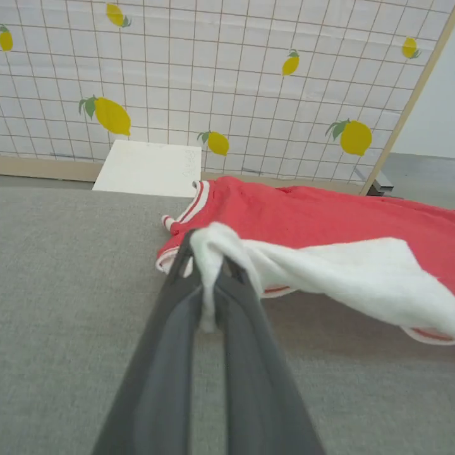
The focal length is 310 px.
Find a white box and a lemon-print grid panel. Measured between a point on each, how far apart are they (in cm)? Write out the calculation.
White box: pixel (150, 167), depth: about 70.2 cm
Lemon-print grid panel: pixel (169, 76), depth: about 66.5 cm
Offset across the image: about 19.6 cm
Depth offset = 70.2 - 66.5 = 3.7 cm
Straight-line distance = sqrt(offset across the image^2 + depth offset^2) = sqrt(19.6^2 + 3.7^2) = 19.9 cm
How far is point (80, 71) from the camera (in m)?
0.66
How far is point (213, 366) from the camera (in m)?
0.17
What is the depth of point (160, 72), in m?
0.66
